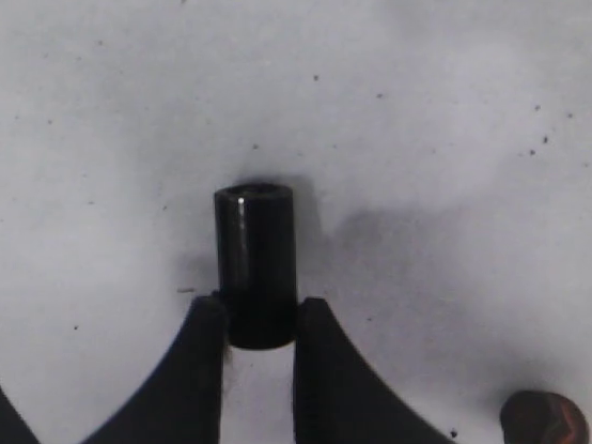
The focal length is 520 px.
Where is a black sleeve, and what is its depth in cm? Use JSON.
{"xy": [255, 243], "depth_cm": 11.1}
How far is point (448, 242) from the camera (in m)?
0.121
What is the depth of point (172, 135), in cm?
11.8
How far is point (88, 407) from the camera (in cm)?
15.7
